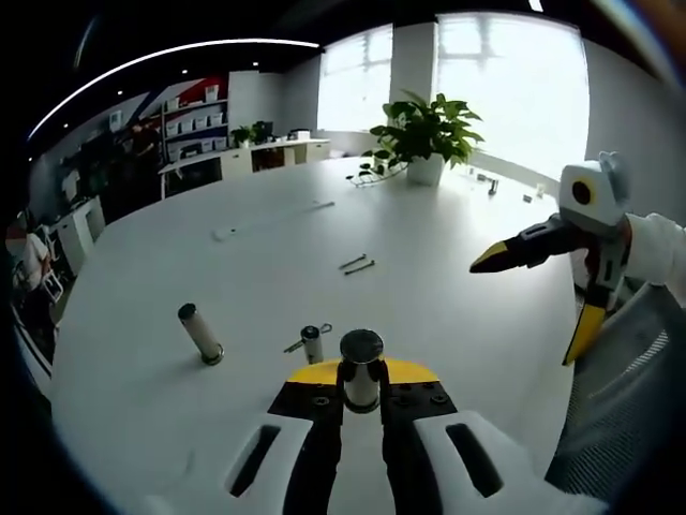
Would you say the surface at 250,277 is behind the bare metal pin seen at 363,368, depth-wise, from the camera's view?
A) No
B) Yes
B)
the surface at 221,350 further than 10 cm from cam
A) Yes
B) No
A)
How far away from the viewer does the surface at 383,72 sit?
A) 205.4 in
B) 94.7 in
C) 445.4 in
B)
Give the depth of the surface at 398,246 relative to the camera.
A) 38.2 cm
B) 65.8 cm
A)
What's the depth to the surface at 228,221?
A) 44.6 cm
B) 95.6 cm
A)
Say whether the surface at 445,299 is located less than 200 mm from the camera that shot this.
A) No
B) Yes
A)
